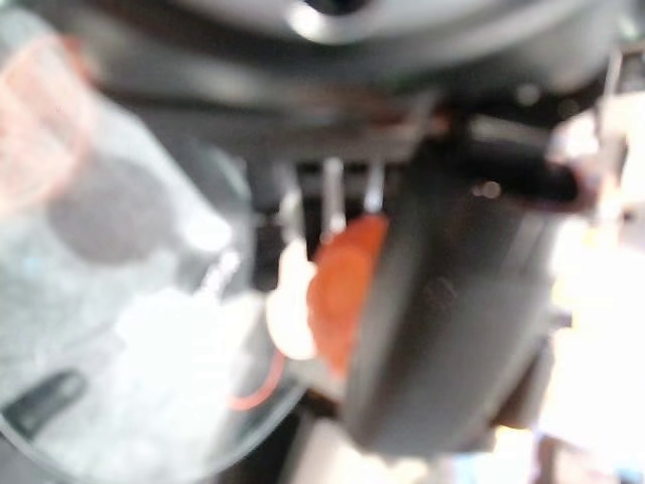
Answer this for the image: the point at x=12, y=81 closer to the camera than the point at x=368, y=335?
No

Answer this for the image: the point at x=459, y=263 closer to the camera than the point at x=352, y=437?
Yes

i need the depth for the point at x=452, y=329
About 6.3 cm.

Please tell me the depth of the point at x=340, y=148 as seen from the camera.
The depth is 7.4 cm.

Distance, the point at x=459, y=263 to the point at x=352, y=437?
It comes to 6.7 cm.

